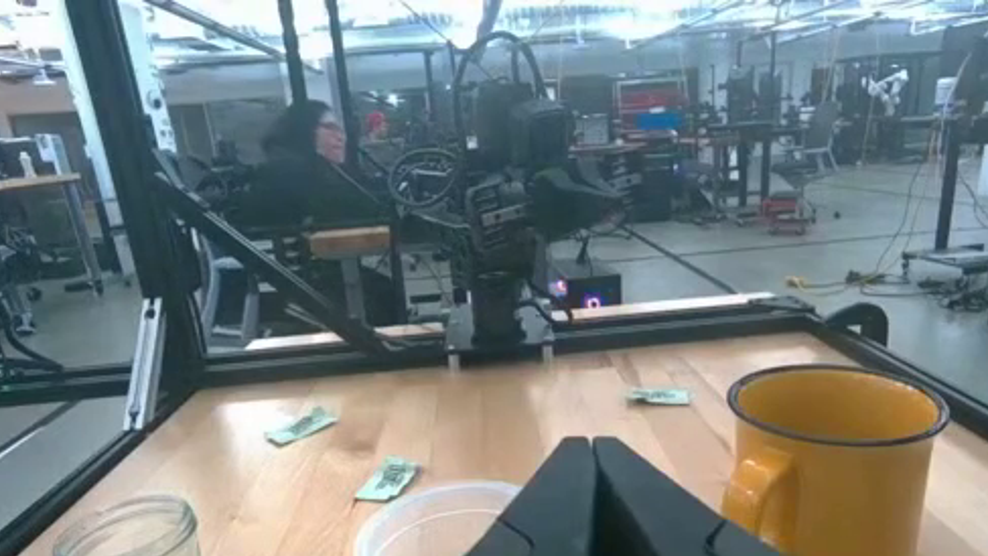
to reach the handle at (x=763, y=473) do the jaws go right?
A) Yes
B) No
A

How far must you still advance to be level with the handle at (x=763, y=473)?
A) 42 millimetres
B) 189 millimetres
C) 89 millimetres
B

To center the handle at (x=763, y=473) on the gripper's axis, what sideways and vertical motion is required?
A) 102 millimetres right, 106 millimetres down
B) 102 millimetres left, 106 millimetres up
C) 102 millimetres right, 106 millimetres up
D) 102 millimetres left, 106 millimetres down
A

